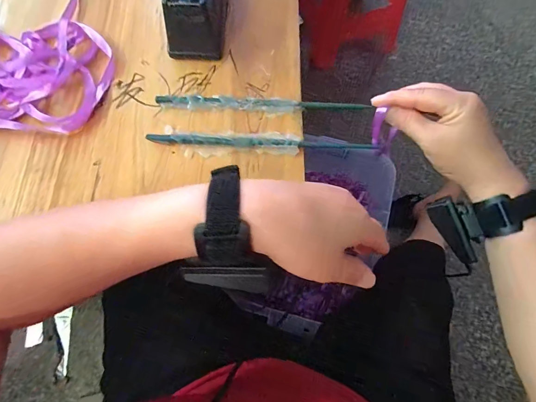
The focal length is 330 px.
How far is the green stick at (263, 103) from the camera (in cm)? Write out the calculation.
Edges: (155, 101), (372, 106)
Actual span ≈ 23.1 cm
Span in pixels = √((372 − 155)² + (106 − 101)²) = 217 px
Depth = focal length × actual span ÷ span in pixels = 330 × 23.1 ÷ 217 = 35.1 cm
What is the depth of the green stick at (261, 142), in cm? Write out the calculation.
Edges: (145, 139), (373, 146)
Actual span ≈ 22.8 cm
Span in pixels = √((373 − 145)² + (146 − 139)²) = 228 px
Depth = focal length × actual span ÷ span in pixels = 330 × 22.8 ÷ 228 = 33.0 cm
